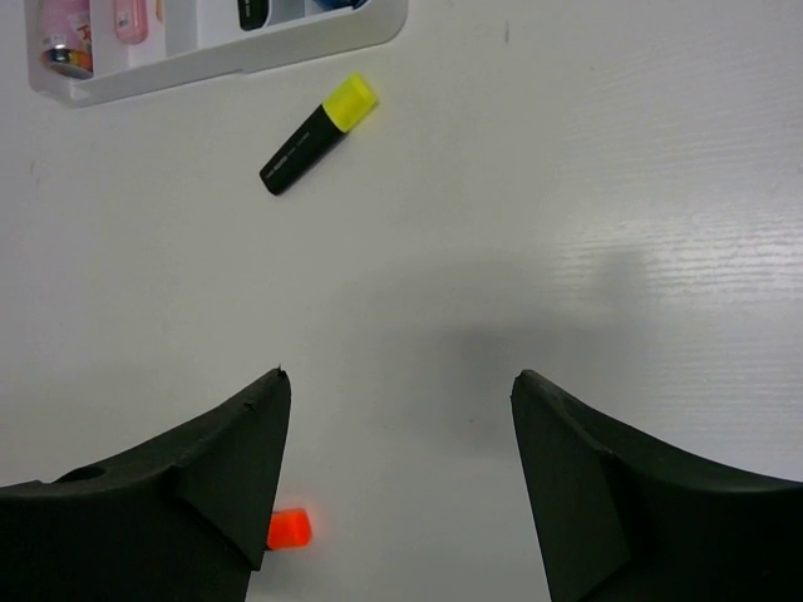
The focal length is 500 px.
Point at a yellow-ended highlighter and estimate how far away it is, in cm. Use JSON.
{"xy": [353, 100], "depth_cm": 32.8}
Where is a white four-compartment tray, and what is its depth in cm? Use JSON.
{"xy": [216, 55], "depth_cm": 35.2}
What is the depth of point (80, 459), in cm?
48.2
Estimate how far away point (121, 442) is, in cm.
45.8
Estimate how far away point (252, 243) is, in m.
0.385
